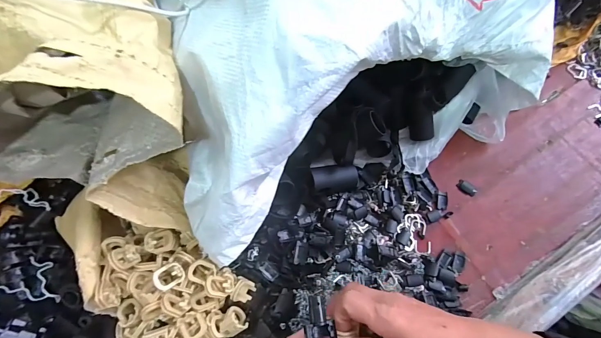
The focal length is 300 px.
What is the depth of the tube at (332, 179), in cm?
35.0
